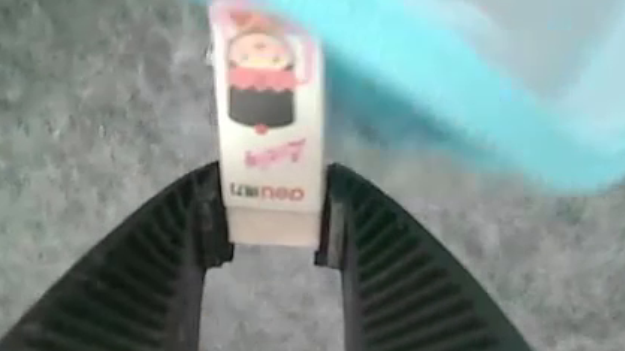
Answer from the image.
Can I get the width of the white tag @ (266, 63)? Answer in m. 0.017
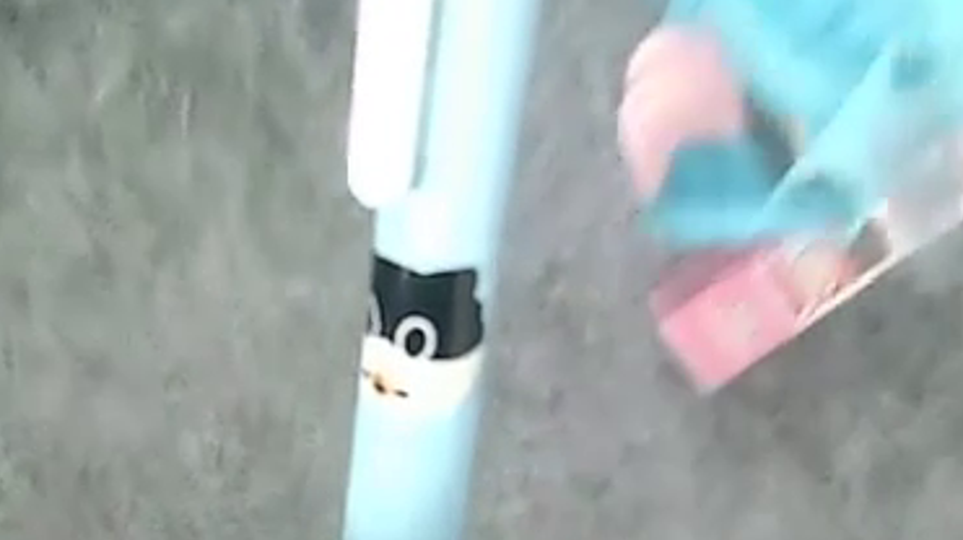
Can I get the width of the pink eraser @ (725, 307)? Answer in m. 0.022
